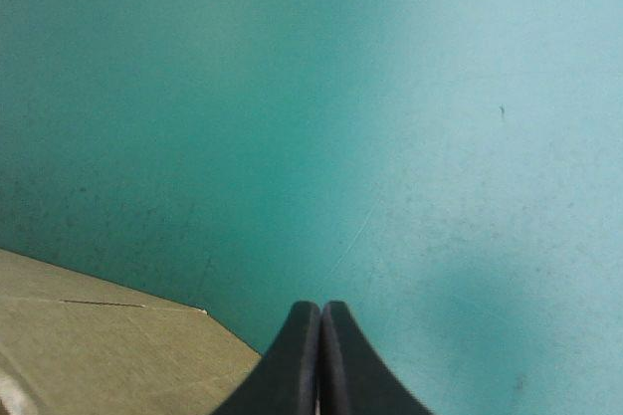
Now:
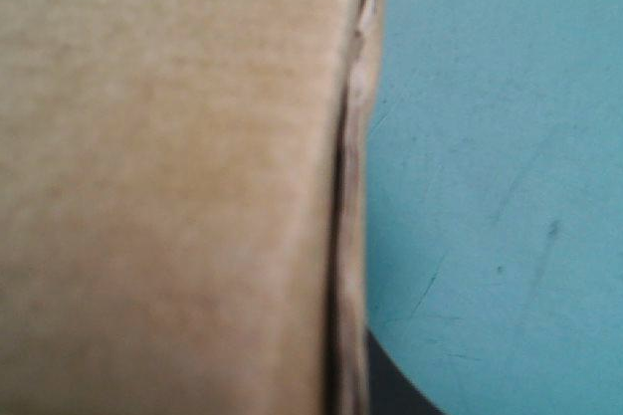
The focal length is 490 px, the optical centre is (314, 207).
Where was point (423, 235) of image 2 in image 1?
hidden
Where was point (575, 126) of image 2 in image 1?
[534, 271]
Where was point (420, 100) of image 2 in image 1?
[373, 242]
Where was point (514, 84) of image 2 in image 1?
[465, 226]
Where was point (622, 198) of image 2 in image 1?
[593, 351]
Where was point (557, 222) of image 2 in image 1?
[520, 374]
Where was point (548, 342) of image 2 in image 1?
out of view
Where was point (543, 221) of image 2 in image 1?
[504, 372]
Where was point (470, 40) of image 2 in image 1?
[419, 184]
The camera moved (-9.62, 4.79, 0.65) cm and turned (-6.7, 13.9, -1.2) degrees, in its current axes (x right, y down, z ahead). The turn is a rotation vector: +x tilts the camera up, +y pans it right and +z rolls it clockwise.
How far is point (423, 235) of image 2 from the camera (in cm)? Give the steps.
Match in image 1: hidden, so can't triangulate
Depth by eye ≈ 28.0 cm
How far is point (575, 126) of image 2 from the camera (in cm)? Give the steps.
Match in image 1: (534, 271)
Lens distortion: small
Without the rotation = (534, 271) rotated by (6.7, -13.9, 1.2) degrees = (401, 214)
Shift in x = 401 − 575 = -174 px
Pixels from centre = 401 − 314 = 87 px
Depth = (focal length × move right − pixels from centre × move ahead) / shift = (490 × (-9.62) − 87 × 0.65) / (-174) = (-4713.8 − 56.55) / (-174) = -4770.35 / (-174) = 27.4 cm
